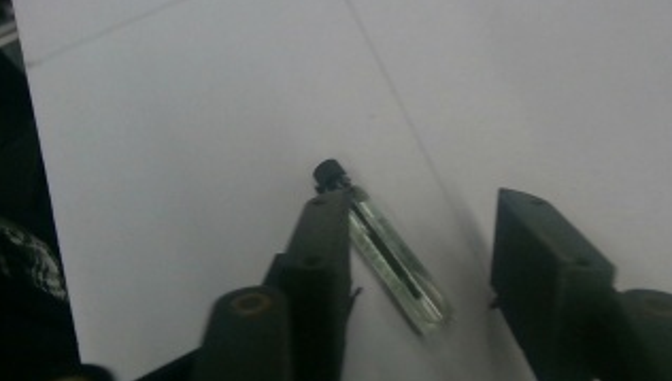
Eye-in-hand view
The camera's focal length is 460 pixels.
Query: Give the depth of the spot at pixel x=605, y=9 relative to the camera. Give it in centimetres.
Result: I'd estimate 13.3 cm.
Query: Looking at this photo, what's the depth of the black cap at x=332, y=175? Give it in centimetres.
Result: Somewhere near 12.5 cm.
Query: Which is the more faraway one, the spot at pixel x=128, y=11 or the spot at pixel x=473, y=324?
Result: The spot at pixel x=128, y=11 sits farther back.
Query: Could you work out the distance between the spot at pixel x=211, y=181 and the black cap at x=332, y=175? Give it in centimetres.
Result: Estimated: 3.8 cm.
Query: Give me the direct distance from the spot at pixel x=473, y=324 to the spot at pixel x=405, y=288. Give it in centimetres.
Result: Around 2.0 cm, point to point.
